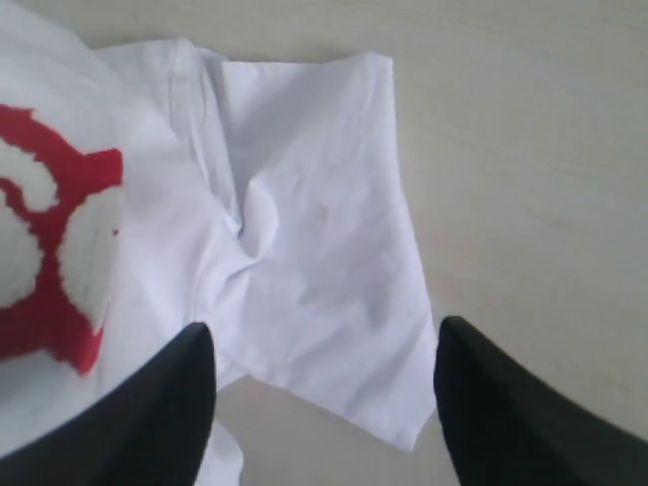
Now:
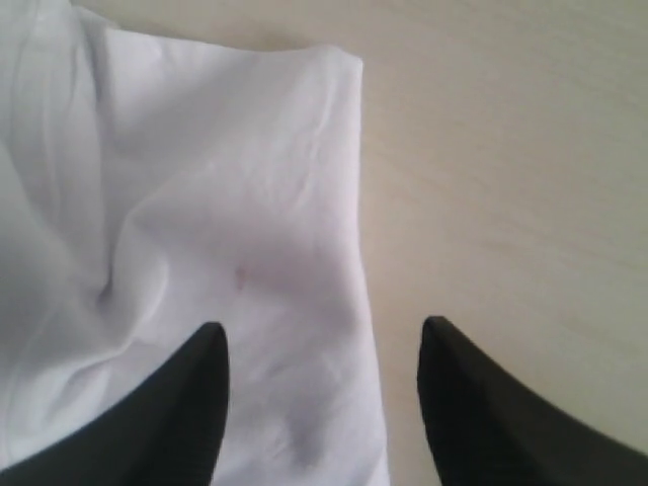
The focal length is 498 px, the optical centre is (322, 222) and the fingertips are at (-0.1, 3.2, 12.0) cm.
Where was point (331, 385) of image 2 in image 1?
[389, 274]
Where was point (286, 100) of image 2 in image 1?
[341, 93]
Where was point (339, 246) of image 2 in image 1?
[386, 185]
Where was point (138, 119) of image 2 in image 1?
[246, 119]
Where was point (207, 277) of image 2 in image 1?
[303, 215]
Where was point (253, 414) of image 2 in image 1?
[341, 298]
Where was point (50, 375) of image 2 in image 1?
[215, 277]
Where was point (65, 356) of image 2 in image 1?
[223, 266]
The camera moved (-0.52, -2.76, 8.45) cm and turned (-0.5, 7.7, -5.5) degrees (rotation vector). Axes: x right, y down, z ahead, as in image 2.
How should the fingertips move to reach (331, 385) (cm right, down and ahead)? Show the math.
Match in image 1: (389, 274)
Lens distortion: small
Without the rotation = (389, 274) rotated by (0.5, -7.7, 5.5) degrees = (317, 272)
Shift in y = 272 - 385 = -113 px
Pixels from centre = 272 - 222 = 50 px
Depth = (focal length * move down - pixels from centre * move ahead) / shift = (498 * (-2.76) - 50 * 8.45) / (-113) = (-1374.48 - 422.5) / (-113) = -1796.98 / (-113) = 15.9 cm
Right of the camera = (x - centre x) * depth / focal length = (331 - 322) * 15.9 / 498 = 0.3 cm
Down from the camera = (y - centre y) * depth / focal length = (385 - 222) * 15.9 / 498 = 5.2 cm
Offset = (right, down, depth) - fingertips = (0.3, 5.2, 15.9) - (-0.1, 3.2, 12.0) = (0.4, 2.0, 3.9) cm
Between the fingers? no
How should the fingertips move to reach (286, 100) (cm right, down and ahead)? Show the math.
Match in image 1: (341, 93)
Lens distortion: small
Without the rotation = (341, 93) rotated by (0.5, -7.7, 5.5) degrees = (287, 87)
Shift in y = 87 - 100 = -13 px
Pixels from centre = 87 - 222 = -135 px
Depth = (focal length * move down - pixels from centre * move ahead) / shift = (498 * (-2.76) - (-135) * 8.45) / (-13) = (-1374.48 - (-1140.75)) / (-13) = -233.73 / (-13) = 18.0 cm
Right of the camera = (x - centre x) * depth / focal length = (286 - 322) * 18.0 / 498 = -1.3 cm
Down from the camera = (y - centre y) * depth / focal length = (100 - 222) * 18.0 / 498 = -4.4 cm
Offset = (right, down, depth) - fingertips = (-1.3, -4.4, 18.0) - (-0.1, 3.2, 12.0) = (-1.2, -7.6, 6.0) cm
Between the fingers? no
